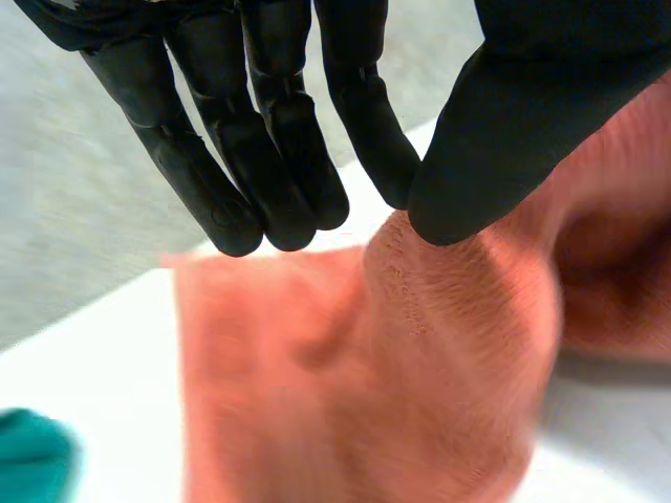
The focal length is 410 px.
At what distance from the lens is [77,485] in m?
0.246

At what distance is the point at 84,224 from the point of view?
21.04 inches

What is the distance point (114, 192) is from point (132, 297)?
0.144 m

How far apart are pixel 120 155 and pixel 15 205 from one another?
134 mm

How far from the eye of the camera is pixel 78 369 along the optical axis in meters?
0.387

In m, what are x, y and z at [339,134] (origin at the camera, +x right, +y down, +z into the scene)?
(0.005, -0.205, 0.699)

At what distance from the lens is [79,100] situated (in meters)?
0.504

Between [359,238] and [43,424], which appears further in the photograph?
[359,238]

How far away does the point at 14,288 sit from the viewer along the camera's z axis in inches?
20.07

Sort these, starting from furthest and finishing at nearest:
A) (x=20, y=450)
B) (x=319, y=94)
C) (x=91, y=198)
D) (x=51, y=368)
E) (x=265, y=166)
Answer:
(x=319, y=94)
(x=91, y=198)
(x=51, y=368)
(x=20, y=450)
(x=265, y=166)

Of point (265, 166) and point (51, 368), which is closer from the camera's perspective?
point (265, 166)

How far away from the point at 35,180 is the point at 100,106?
0.397 feet

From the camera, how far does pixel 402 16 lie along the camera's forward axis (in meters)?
0.717

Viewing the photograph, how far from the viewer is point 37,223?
0.508m

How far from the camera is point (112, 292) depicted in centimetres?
56.4

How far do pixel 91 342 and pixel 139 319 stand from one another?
0.179ft

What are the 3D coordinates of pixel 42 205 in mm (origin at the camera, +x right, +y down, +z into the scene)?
(-366, -61, 507)

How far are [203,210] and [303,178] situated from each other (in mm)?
33

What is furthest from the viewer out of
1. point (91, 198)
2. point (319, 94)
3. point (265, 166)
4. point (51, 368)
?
point (319, 94)

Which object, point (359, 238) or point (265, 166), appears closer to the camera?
point (265, 166)

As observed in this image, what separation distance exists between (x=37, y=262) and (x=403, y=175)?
55.6cm

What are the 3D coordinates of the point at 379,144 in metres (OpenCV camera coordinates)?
(0.014, -0.037, 0.136)

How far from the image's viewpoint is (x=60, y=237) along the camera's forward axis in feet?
1.716
